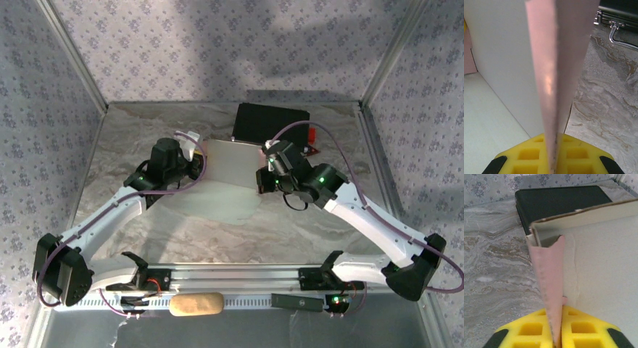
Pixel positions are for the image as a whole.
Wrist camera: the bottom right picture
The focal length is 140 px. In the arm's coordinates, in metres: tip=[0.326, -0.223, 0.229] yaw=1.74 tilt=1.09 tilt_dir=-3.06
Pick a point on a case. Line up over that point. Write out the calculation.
Case: at (560, 201)
Spot straight below the gripper: (538, 346)
Offset right in the image ≈ 0.032 m
Offset up in the image ≈ 0.358 m
Image right, in the arm's axes = (cos(yaw), sin(yaw)) = (cos(1.74), sin(1.74)) = (-0.168, 0.986)
Image up, in the arm's axes = (-sin(yaw), cos(yaw)) = (-0.986, -0.168)
Move = offset right * image right + offset up * image up = 0.032 * (-0.168, 0.986) + 0.358 * (-0.986, -0.168) = (-0.358, -0.029) m
New position = tip + move = (0.326, -0.223) + (-0.358, -0.029) = (-0.032, -0.252) m
Length of the move = sqrt((-0.358)^2 + (-0.029)^2) = 0.359 m
Lined up before the move (within 0.02 m)? 0.359 >= 0.02, so no
